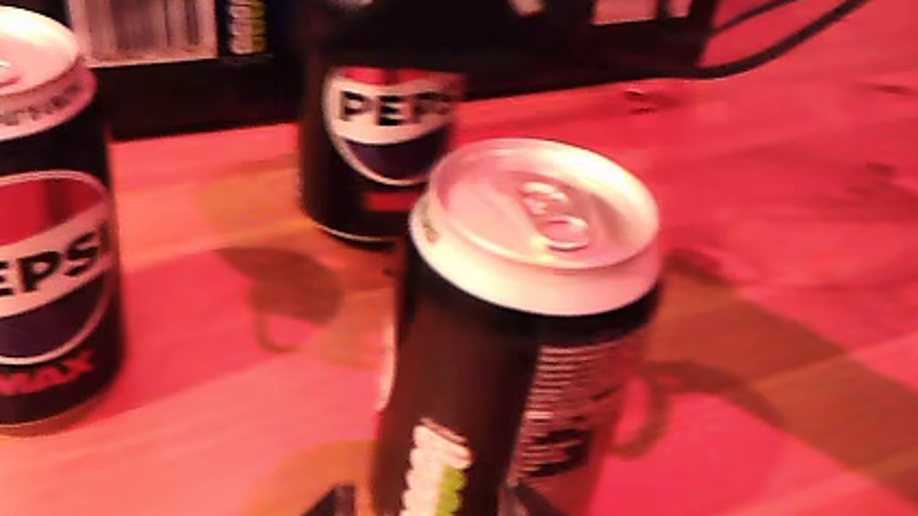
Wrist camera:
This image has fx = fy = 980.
The width across the top can at <537, 224> works out to 0.057 meters.
